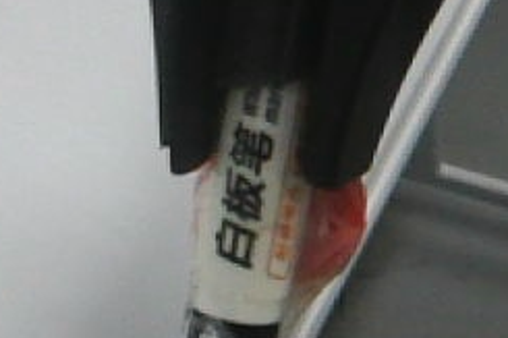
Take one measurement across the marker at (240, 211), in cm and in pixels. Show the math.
True size ≈ 1.6 cm
Edges: (198, 205), (304, 221)
Apparent size = √((304 − 198)² + (221 − 205)²) = 107 px
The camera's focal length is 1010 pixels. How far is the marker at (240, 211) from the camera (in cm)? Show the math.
Distance = focal length × true size / apparent size = 1010 × 1.6 / 107 = 15.1 cm
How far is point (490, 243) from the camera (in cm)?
135.3
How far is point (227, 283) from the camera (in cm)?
14.8
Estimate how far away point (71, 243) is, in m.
0.388
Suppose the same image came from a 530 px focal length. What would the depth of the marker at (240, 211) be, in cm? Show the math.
Distance = focal length × true size / apparent size = 530 × 1.6 / 107 = 7.9 cm
